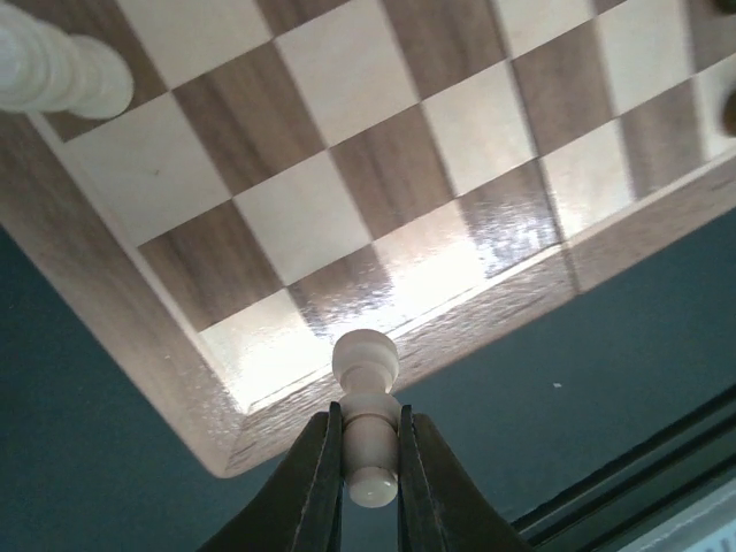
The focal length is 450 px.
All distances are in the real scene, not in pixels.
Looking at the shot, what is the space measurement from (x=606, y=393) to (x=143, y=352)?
0.662ft

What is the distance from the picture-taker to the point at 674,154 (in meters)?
0.15

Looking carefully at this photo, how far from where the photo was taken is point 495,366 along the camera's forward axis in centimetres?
19.5

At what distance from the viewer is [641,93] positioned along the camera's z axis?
141mm

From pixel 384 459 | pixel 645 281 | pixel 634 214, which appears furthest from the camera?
pixel 645 281

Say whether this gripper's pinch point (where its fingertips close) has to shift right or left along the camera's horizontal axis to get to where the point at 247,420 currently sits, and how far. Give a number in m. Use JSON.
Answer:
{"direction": "left", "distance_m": 0.041}

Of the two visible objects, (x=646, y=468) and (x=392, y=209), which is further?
(x=646, y=468)

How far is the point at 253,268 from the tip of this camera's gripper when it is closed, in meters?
0.06

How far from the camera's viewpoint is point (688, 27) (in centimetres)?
13.8

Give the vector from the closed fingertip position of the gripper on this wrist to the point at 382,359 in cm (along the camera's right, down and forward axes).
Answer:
(0.2, -1.4, 1.3)

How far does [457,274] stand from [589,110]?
65mm

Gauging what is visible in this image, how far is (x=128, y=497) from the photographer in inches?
6.93

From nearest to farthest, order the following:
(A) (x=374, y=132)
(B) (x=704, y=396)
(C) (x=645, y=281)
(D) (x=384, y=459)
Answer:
(D) (x=384, y=459), (A) (x=374, y=132), (C) (x=645, y=281), (B) (x=704, y=396)

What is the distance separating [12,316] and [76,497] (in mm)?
76

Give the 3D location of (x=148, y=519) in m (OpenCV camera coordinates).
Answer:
(-0.090, 0.098, 0.181)

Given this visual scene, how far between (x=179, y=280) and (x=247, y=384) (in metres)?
0.04

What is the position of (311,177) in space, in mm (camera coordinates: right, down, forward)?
(-17, -29, 128)

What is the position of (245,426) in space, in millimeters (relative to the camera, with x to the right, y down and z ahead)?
(-41, 49, 150)

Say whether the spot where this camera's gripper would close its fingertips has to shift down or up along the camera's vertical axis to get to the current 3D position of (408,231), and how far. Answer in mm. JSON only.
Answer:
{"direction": "up", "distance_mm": 48}

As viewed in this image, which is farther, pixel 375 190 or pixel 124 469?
pixel 124 469

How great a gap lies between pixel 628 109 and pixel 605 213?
0.03 meters

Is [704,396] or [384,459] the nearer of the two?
[384,459]

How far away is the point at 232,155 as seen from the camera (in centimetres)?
12.1

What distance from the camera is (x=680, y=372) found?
22.1 cm

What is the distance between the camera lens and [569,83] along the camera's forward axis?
13.5 centimetres

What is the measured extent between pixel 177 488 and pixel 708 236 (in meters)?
0.25

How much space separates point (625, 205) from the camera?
154mm
